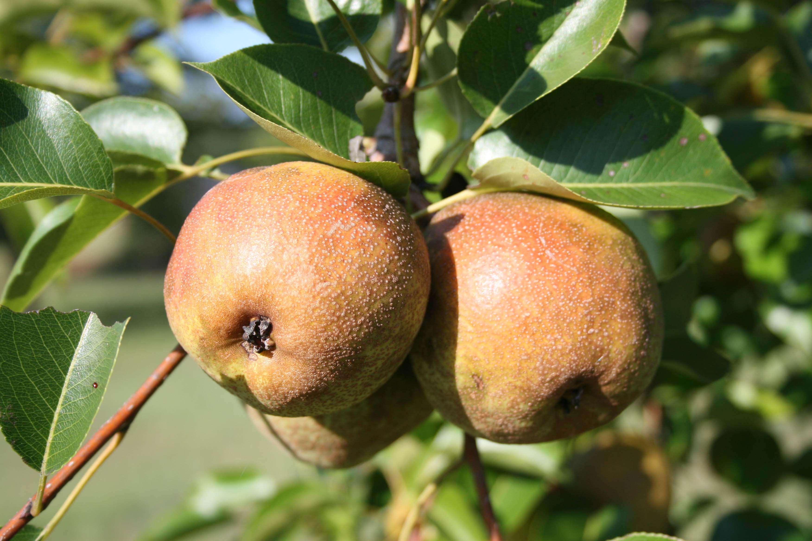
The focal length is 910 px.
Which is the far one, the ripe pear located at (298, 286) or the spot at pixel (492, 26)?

the spot at pixel (492, 26)

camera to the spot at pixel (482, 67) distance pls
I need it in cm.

27.0 cm

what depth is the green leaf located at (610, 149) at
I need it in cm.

26.6 cm

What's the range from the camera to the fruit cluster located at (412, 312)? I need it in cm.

23.4 cm

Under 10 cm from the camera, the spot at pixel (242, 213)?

no

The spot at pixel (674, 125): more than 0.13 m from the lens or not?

yes

